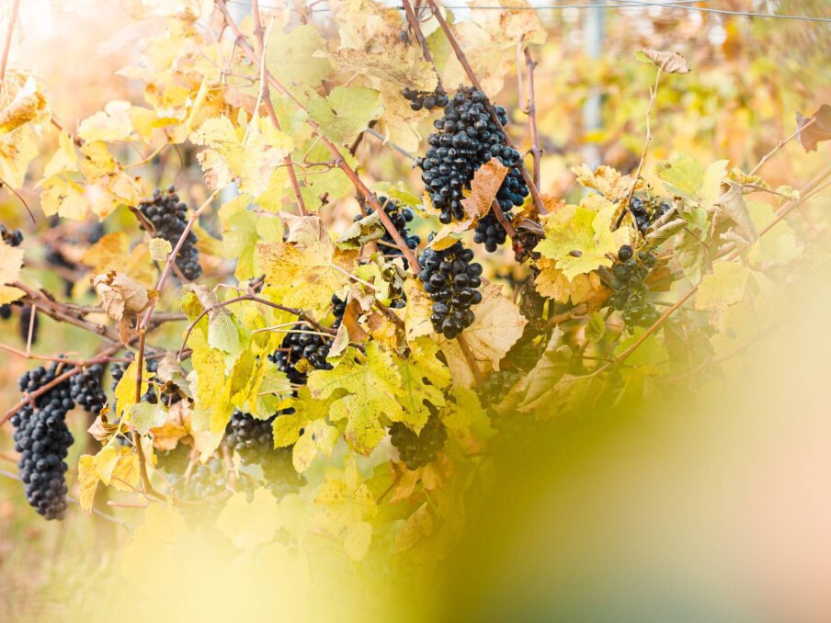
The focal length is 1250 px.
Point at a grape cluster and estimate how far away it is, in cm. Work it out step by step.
Pixel: (44, 440)
Edge pixels: (42, 367), (48, 519)
Apparent size = √((48 - 42)² + (519 - 367)²) = 152 px
Real size ≈ 18.3 cm
Distance = focal length · real size / apparent size = 1250 · 18.3 / 152 = 150.5 cm
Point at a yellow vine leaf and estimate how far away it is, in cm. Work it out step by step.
Pixel: (361, 394)
Edge pixels: (356, 349), (369, 454)
Apparent size = √((369 - 356)² + (454 - 349)²) = 106 px
Real size ≈ 9.2 cm
Distance = focal length · real size / apparent size = 1250 · 9.2 / 106 = 108.5 cm
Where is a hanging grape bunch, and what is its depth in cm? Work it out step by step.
Pixel: (467, 156)
Edge pixels: (460, 88), (485, 248)
Apparent size = √((485 - 460)² + (248 - 88)²) = 162 px
Real size ≈ 14.3 cm
Distance = focal length · real size / apparent size = 1250 · 14.3 / 162 = 110.3 cm
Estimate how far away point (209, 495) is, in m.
1.366
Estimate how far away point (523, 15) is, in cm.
125.1
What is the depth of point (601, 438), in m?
0.818
